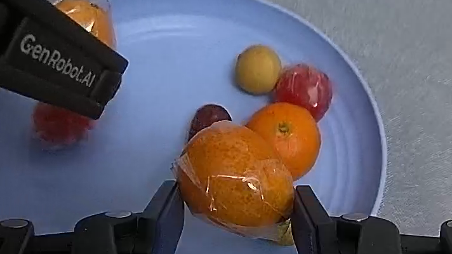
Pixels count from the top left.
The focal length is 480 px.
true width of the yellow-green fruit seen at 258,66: 2.4 centimetres.
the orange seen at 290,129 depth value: 21.8 centimetres.
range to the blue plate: 28.2 centimetres.
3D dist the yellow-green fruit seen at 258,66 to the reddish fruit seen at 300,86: 2.7 centimetres.
